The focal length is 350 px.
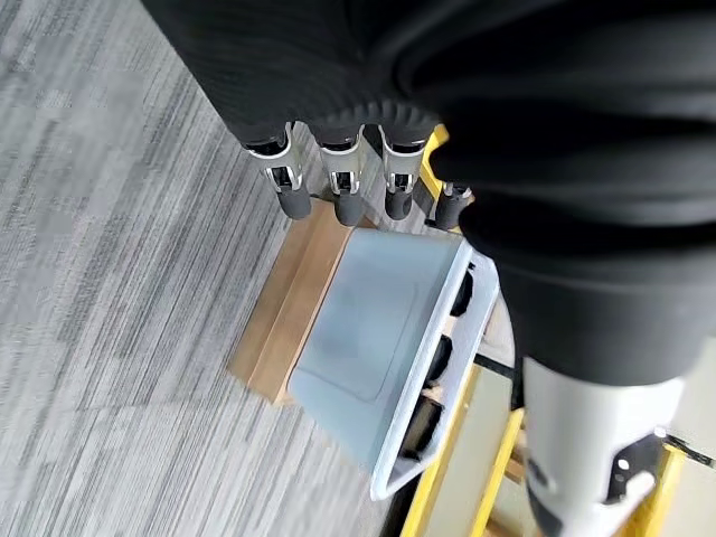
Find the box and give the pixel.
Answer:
(380,348)

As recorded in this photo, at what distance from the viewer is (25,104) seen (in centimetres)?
39.5

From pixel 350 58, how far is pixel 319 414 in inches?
21.99

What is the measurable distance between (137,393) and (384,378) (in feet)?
1.33

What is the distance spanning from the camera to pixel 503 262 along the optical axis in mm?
62

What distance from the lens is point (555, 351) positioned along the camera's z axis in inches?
2.47

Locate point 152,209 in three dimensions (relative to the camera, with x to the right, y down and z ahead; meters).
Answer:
(-0.318, -0.118, 0.524)

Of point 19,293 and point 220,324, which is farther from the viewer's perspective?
point 220,324

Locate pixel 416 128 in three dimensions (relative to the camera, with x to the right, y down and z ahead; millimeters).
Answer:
(15, -49, 106)

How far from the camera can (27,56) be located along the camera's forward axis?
38.4 cm

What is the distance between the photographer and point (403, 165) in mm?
144

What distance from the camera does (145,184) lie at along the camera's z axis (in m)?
0.51

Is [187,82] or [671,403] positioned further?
[187,82]

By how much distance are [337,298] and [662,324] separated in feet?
1.82

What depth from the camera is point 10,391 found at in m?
0.45

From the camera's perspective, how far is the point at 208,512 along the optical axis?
2.451 feet

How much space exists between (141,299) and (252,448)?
0.43 m

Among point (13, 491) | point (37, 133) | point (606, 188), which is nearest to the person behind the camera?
point (606, 188)
